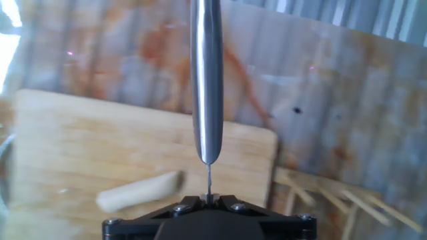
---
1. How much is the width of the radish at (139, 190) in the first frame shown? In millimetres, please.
It measures about 28 millimetres.
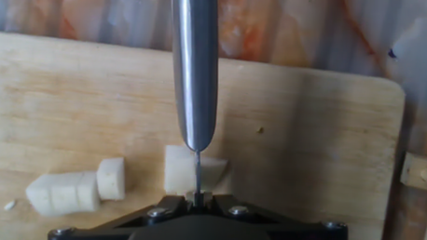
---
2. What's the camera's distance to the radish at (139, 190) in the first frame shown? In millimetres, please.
It's roughly 387 millimetres from the lens.
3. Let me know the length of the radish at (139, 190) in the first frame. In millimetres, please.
Maybe 114 millimetres.
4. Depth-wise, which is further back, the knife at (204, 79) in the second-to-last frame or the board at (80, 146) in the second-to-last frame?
The board is farther.
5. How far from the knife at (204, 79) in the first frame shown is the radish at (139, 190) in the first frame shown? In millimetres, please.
roughly 280 millimetres
